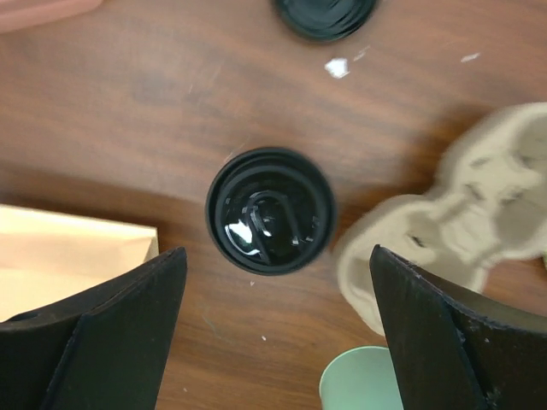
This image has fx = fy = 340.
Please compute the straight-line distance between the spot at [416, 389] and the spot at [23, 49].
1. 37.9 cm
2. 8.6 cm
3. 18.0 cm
1
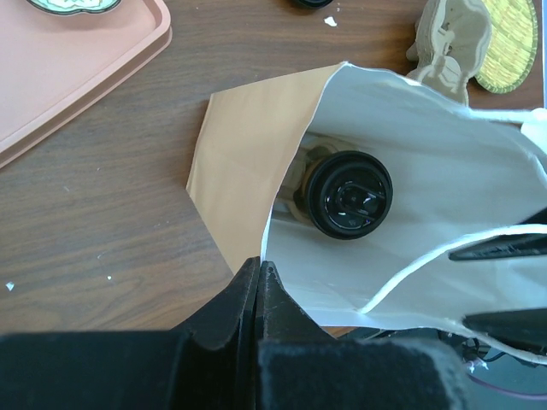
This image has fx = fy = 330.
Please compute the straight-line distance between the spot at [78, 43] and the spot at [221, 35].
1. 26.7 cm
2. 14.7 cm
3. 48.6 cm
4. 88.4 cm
2
